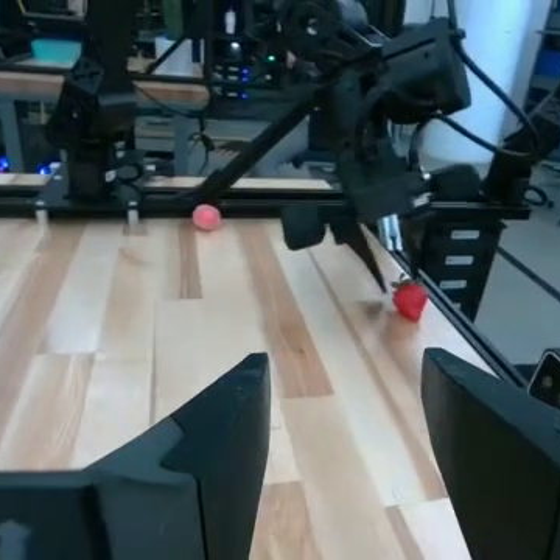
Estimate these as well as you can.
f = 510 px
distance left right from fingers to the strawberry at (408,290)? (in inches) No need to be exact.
I'd say 4 inches to the right.

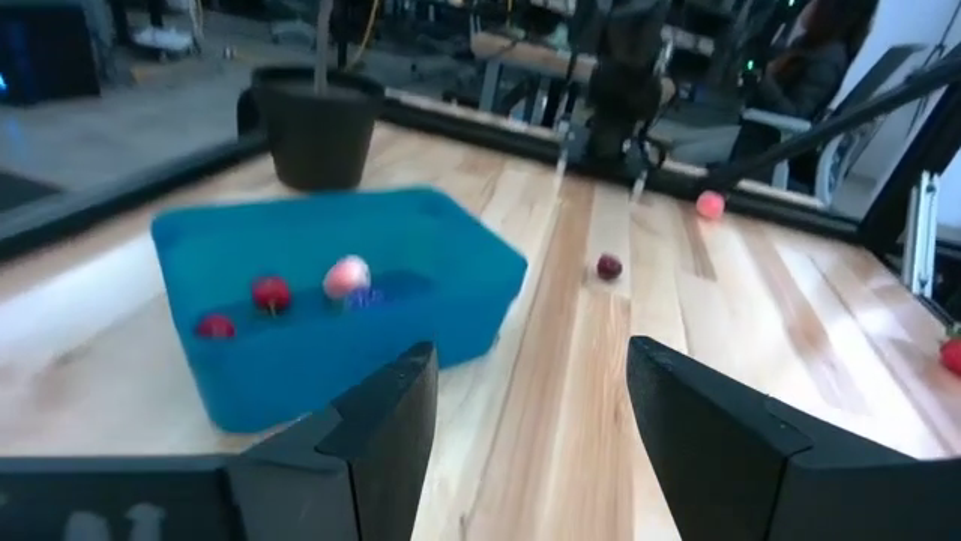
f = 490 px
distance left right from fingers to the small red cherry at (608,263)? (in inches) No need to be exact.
I'd say 4 inches to the right.

